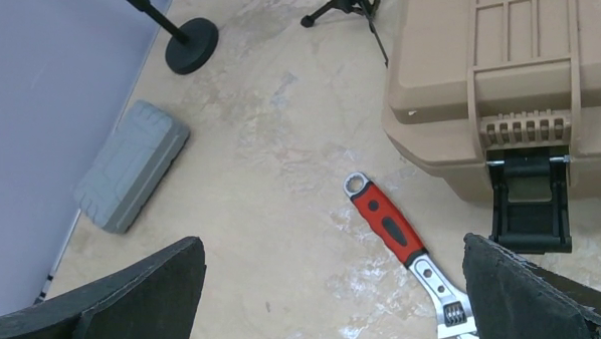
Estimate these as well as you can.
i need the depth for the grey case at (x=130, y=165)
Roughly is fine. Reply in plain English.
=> 68 centimeters from the camera.
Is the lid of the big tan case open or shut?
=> The lid of the tan case appears to be shut.
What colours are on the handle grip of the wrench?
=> The grip is red with a black section in the middle.
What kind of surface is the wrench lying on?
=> It is lying on a hard, beige floor with a slightly mottled look.
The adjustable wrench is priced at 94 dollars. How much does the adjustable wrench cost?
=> The adjustable wrench costs 94 dollars.
